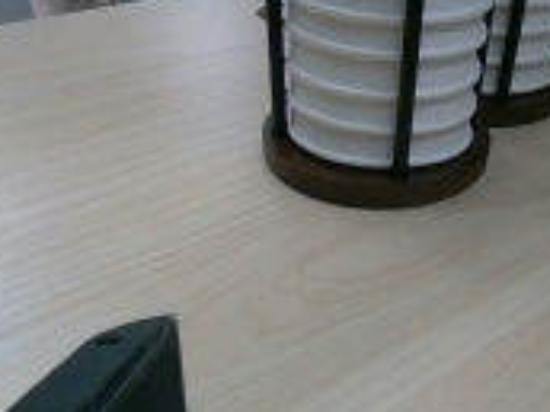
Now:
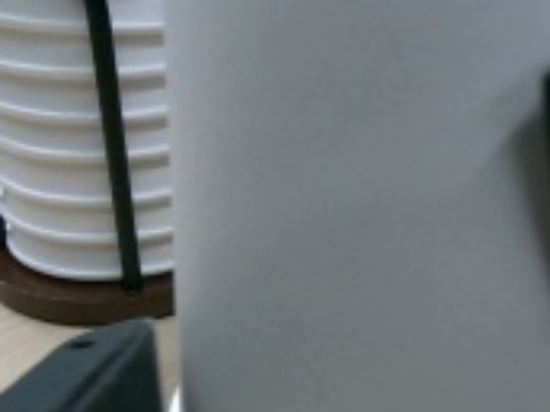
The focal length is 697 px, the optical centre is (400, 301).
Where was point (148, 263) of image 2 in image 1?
[419, 155]
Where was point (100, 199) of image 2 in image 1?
[387, 94]
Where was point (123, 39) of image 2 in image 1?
out of view
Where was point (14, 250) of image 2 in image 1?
[295, 137]
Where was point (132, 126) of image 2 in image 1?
[430, 28]
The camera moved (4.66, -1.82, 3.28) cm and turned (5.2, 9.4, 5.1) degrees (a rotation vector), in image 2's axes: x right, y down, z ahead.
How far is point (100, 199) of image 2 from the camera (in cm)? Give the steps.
Same point in image 1: (387, 94)
Lens distortion: small
With the camera's turn undone = (387, 94) rotated by (-5.2, -9.4, -5.1) degrees = (257, 165)
Disparity in x = 257 − 100 = 157 px
Pixels from centre = 257 − 400 = -143 px
Depth = (focal length × move right − pixels from centre × move ahead) / disparity = (697 × 4.66 − (-143) × 3.28) / 157 = (3248.02 − (-469.04)) / 157 = 3717.06 / 157 = 23.7 cm
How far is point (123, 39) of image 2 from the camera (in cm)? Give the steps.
Same point in image 1: out of view, so can't triangulate
Depth by eye ≈ 21.2 cm
